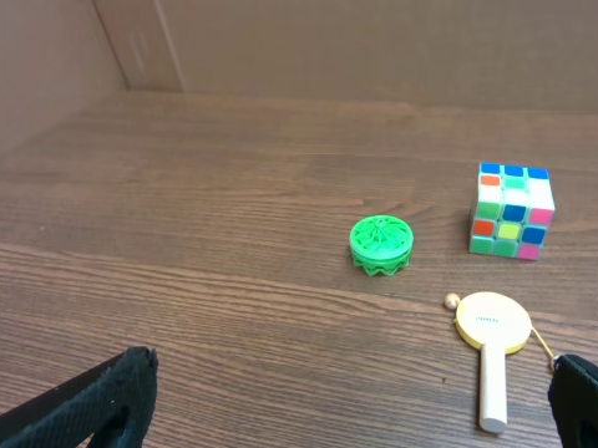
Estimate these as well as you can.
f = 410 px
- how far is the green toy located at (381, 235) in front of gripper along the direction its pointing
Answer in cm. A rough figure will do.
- Something like 22 cm.
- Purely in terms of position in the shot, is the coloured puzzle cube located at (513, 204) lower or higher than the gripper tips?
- In the shot, the coloured puzzle cube located at (513, 204) appears higher than the gripper tips.
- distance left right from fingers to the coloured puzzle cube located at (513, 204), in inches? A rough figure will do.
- 5 in right, more or less.
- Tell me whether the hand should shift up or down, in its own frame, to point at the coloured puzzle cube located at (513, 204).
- It's down in the gripper's frame.
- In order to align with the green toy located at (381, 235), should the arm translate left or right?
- It's right for the green toy located at (381, 235).
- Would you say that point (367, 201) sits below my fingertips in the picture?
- No.
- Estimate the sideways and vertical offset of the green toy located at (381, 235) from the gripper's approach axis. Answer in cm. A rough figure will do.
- You'd move 2 cm right and 8 cm down.
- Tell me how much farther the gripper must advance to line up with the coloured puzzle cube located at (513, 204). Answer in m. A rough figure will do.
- 0.21 m.
